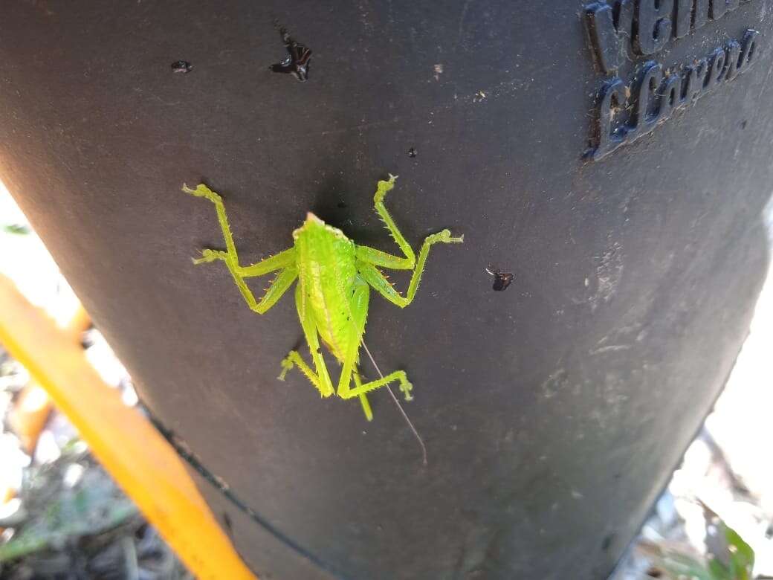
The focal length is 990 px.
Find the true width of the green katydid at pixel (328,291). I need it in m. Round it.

around 0.05 m

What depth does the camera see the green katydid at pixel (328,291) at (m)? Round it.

around 0.24 m

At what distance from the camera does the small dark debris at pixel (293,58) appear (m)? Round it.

around 0.19 m

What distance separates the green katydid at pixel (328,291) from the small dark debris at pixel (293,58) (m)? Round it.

around 0.07 m

